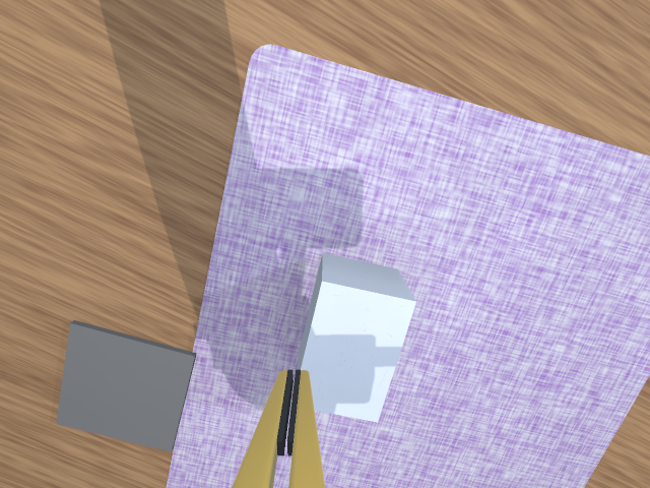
Checking: how far is the point at <456, 272> from my camera right now?
1: 17.9 inches 2: 9.3 inches 3: 4.9 inches
2
Before grasping, in my camera's picture, do I need to go up or down to point straight at the tile at <124, 386>?
1: down 2: up
1
Along the gripper's axis, how far is the tile at <124, 386> ahead of the jaws?
1: 4.6 inches 2: 2.2 inches 3: 9.7 inches 4: 1.0 inches
1
Project the fingertip-to-block at <354, 336> vector onto the approach axis: how long is it?
1: 2.7 inches 2: 1.8 inches
1
Check the distance from my fingertips to the point at <295, 276>.
1: 2.5 inches 2: 4.8 inches 3: 1.3 inches 4: 9.0 inches
2
Along the approach direction, how far must the gripper still advance to reach the point at <21, 334>?
1: 4.8 inches 2: 2.5 inches
1
